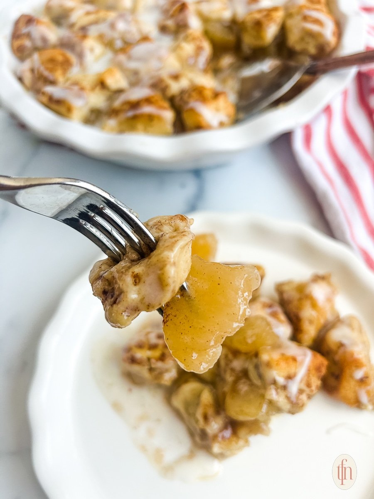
Comparing point (x=67, y=327) and the golden brown dough piece at (x=145, y=272), the smaller distance from the camera belongs to the golden brown dough piece at (x=145, y=272).
The picture puts point (x=62, y=370) at a depth of fourteen inches.
The picture puts point (x=315, y=294) at a depth of fourteen inches.
Relative to the camera, point (x=4, y=366) sits at a depth of fourteen inches.
Measured in 3D, the distance from point (x=4, y=366) to the golden brown dough piece at (x=145, y=272) is five inches.
The vector from point (x=315, y=294) to point (x=62, y=370) has a length of five inches.
